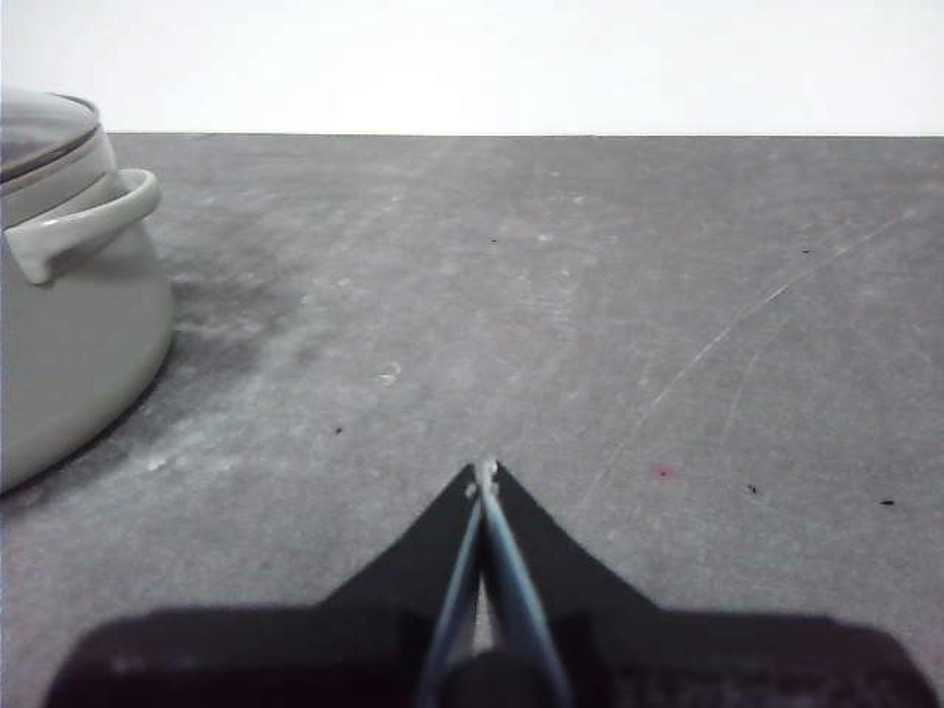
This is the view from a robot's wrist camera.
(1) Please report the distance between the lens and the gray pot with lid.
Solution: 29.7 centimetres
